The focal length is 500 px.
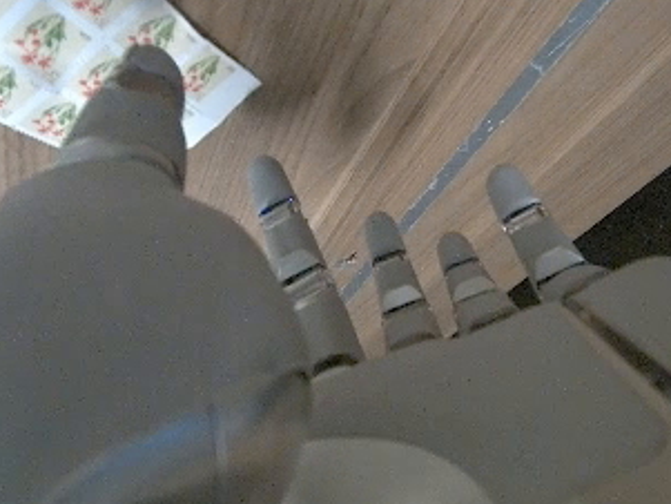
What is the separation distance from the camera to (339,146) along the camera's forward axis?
0.258 meters

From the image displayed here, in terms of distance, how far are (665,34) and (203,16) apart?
261 mm

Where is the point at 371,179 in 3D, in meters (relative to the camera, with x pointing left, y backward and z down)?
(-0.021, -0.293, -0.040)

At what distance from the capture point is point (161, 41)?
171 mm

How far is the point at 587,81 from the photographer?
0.949ft

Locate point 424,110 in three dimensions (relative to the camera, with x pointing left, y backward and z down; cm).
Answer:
(-4.7, -25.7, -6.9)

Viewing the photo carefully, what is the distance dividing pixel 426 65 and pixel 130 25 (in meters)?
0.131

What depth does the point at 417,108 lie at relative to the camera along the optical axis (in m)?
0.254

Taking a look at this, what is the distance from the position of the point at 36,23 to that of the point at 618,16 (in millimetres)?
265

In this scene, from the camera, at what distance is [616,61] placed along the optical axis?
0.282 m

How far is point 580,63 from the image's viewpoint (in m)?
0.272

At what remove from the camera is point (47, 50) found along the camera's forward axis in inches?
6.38

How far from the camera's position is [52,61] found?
16.6 cm

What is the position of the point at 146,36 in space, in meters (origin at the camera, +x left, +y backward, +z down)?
(0.065, -0.168, -0.068)

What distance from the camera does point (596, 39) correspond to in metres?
0.258
